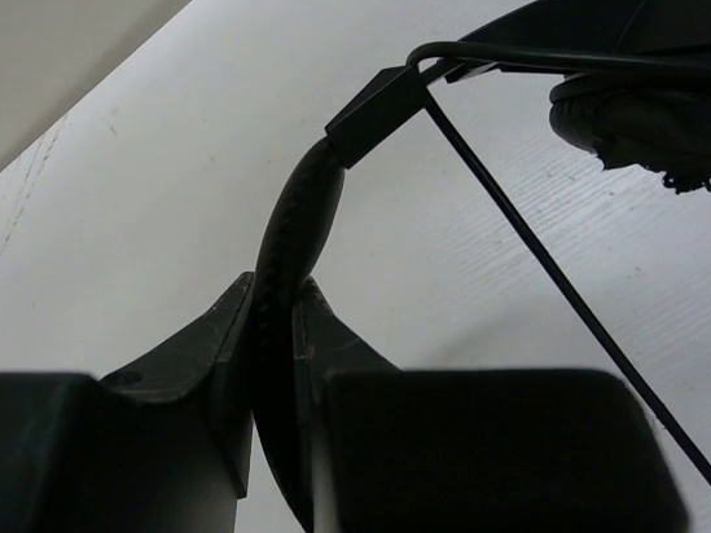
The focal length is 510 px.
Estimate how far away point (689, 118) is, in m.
0.10
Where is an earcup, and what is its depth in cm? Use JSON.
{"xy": [659, 128], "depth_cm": 10.6}
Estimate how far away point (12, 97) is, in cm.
51.9
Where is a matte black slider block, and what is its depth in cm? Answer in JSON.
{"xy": [395, 96], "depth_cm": 11.9}
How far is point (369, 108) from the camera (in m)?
0.12
